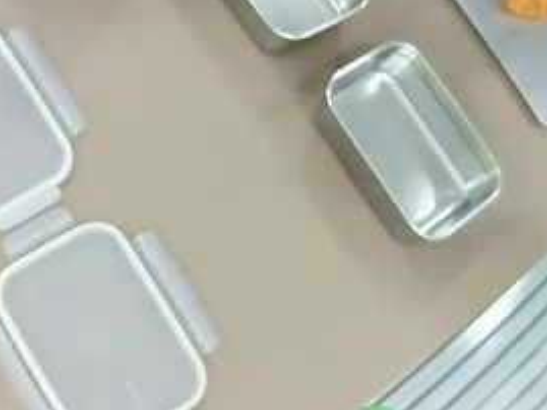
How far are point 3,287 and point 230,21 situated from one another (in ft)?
1.15

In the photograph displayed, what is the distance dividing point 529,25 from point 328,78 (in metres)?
0.31

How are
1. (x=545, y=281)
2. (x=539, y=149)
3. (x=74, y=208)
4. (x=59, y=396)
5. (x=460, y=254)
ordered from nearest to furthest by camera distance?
(x=59, y=396)
(x=74, y=208)
(x=460, y=254)
(x=539, y=149)
(x=545, y=281)

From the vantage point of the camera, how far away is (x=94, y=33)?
687 millimetres

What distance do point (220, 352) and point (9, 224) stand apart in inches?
8.60

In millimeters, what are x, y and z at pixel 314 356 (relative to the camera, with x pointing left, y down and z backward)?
(-40, 139, -673)

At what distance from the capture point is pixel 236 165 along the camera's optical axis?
0.70 metres

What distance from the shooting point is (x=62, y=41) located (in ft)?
2.21

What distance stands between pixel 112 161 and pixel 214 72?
0.458 ft

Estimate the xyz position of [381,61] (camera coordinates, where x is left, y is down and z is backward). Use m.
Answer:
(-0.113, -0.146, -0.743)

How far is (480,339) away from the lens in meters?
0.90

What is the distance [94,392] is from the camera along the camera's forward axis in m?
0.60

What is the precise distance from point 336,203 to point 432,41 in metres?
0.24

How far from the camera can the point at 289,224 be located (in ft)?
2.29

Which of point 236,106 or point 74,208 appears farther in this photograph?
point 236,106

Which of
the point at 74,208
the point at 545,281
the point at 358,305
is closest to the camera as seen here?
the point at 74,208

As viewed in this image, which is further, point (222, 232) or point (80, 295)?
point (222, 232)

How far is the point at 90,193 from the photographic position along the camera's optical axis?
0.65 m

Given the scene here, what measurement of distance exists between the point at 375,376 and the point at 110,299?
0.26m

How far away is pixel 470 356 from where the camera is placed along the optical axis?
891mm

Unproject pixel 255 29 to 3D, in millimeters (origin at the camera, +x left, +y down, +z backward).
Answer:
(15, -174, -720)

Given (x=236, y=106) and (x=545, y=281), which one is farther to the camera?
(x=545, y=281)

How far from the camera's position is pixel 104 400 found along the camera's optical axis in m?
0.60
